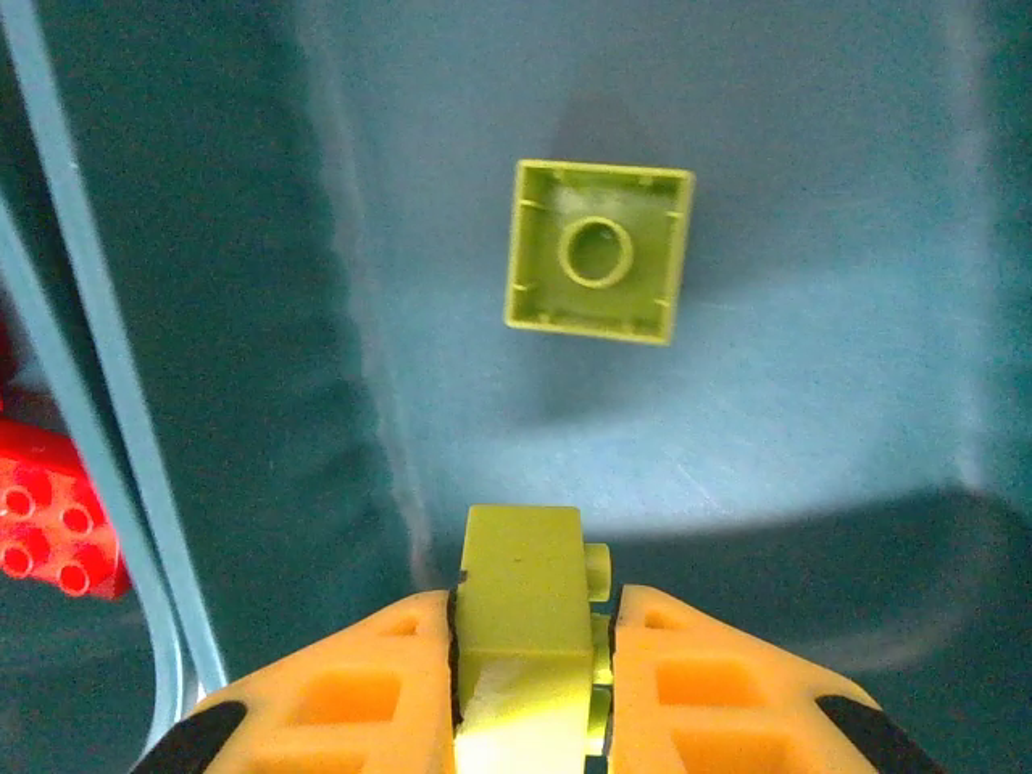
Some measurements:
Q: Would you mind estimating how wide the light green lego at (600, 229) is?
A: Around 3.2cm across.
Q: which of the red lego at (58, 540) and the teal container at (281, 184) does the camera see from farther away
A: It's the red lego.
Q: Estimate the camera's range to the light green lego at (600, 229).
A: About 12.1cm from the camera.
